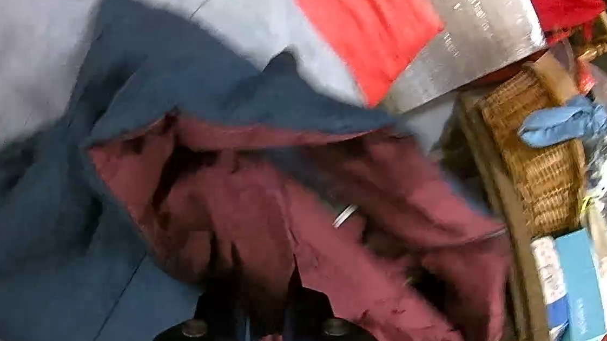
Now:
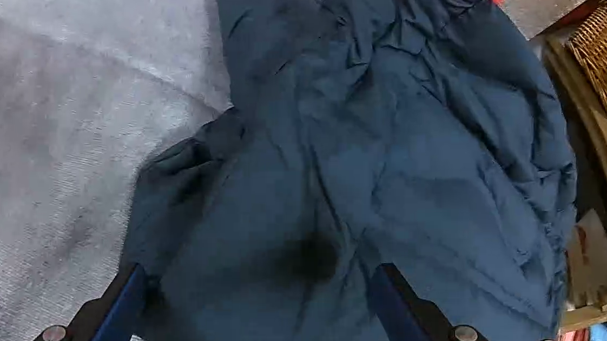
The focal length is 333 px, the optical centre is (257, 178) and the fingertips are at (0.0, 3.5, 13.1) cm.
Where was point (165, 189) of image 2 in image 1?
out of view
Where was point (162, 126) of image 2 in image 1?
[11, 119]
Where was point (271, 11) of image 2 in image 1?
[130, 33]
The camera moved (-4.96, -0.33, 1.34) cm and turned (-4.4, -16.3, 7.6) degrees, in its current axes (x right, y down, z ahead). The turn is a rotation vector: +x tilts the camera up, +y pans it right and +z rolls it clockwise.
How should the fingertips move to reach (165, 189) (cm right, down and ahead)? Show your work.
In image 1: out of view, so can't triangulate
Depth by eye ≈ 15.3 cm
Right of the camera = (x − centre x) × depth ÷ focal length = (165 − 257) × 15.3 ÷ 333 = -4.2 cm
Down from the camera = (y − centre y) × depth ÷ focal length = (189 − 178) × 15.3 ÷ 333 = 0.5 cm
Offset = (right, down, depth) − fingertips = (-4.2, 0.5, 15.3) − (0.0, 3.5, 13.1) = (-4.2, -3.0, 2.2) cm
Between the fingers? no
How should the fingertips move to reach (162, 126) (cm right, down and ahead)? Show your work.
In image 1: (11, 119)
Lens distortion: too large to triangulate
Depth by eye ≈ 17.9 cm
Right of the camera ≈ -5.3 cm
Down from the camera ≈ -3.0 cm
Offset = (right, down, depth) − fingertips = (-5.3, -3.0, 17.9) − (0.0, 3.5, 13.1) = (-5.3, -6.5, 4.8) cm
Between the fingers? no
